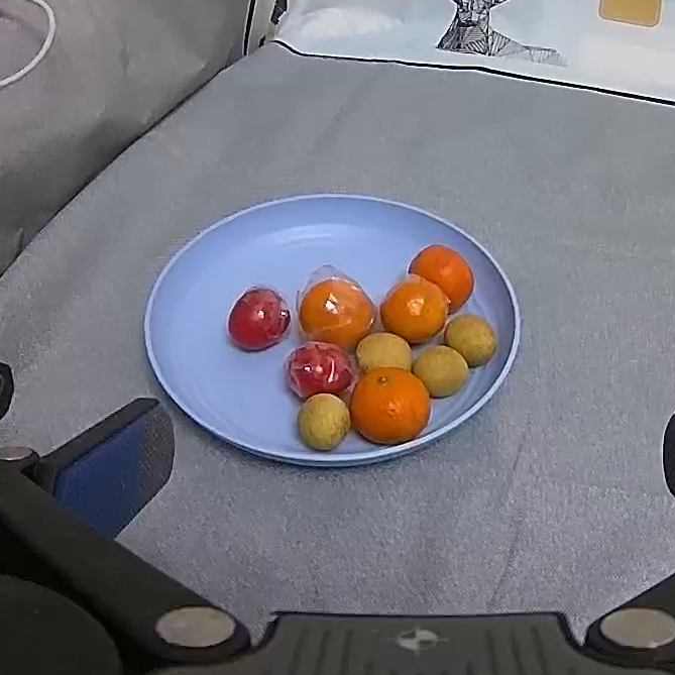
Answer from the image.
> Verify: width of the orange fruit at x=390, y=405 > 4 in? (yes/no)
no
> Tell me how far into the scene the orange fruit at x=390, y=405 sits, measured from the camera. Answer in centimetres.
Its depth is about 34.1 cm.
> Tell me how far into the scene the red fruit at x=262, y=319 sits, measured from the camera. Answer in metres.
Approximately 0.384 m.
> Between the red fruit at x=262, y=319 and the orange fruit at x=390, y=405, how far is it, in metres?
Just about 0.088 m.
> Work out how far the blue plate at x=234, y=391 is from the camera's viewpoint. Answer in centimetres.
37.0 cm.
